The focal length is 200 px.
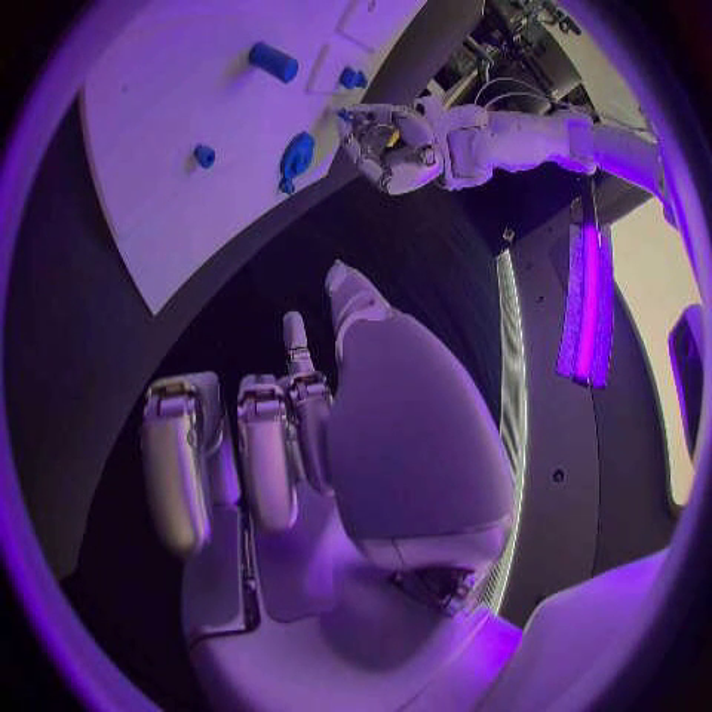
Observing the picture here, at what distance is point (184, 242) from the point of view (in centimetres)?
15.7

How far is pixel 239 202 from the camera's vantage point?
20.3 cm

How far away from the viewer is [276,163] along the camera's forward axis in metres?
0.212

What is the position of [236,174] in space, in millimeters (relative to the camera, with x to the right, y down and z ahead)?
(-126, -158, 164)

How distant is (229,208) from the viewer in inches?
7.57

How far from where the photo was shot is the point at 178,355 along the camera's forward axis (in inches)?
10.02

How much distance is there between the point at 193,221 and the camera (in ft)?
0.497

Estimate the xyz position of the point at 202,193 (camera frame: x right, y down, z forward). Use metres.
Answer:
(-0.146, -0.126, 0.139)

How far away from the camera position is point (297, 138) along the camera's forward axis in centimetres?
20.3

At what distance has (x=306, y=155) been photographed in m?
0.230

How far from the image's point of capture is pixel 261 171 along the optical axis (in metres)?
0.198
